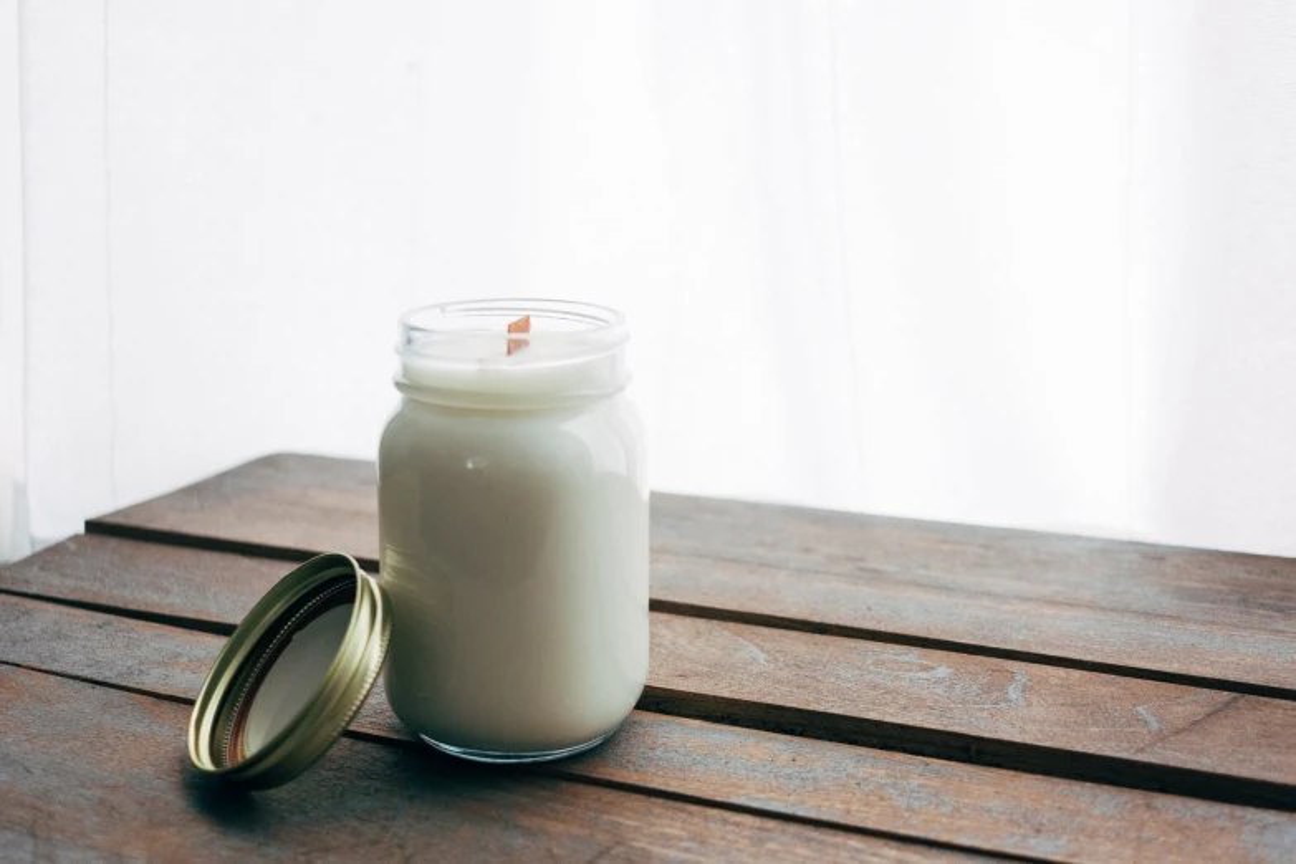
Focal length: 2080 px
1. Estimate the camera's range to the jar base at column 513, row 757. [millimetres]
624 millimetres.
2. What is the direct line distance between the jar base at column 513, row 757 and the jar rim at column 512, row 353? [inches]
4.8 inches.
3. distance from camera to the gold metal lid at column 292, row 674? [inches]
25.2 inches.
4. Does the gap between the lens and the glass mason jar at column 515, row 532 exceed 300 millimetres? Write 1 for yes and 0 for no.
1
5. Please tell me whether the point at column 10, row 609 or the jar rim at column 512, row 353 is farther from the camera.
The point at column 10, row 609.
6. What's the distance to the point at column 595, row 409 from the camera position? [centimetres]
61.4 centimetres.
